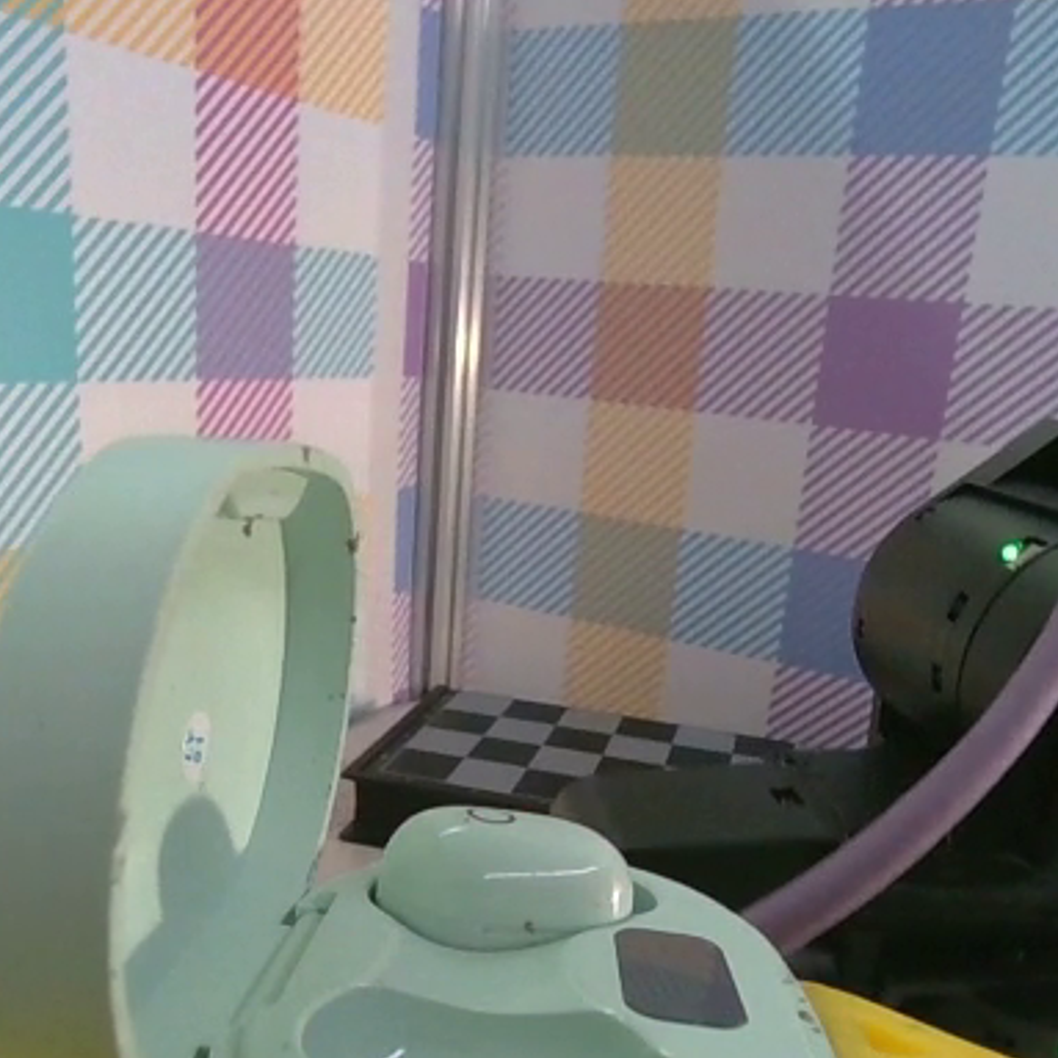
Suppose a bug flipped the camera feed horizontally. Would the little white sticker at x=197, y=738 then show up to the right or left of the earbud at x=487, y=882?
Answer:
Right.
If the little white sticker at x=197, y=738 and the earbud at x=487, y=882 swapped places, which way would the little white sticker at x=197, y=738 have to move across the image, right or left?
Answer:
Right.
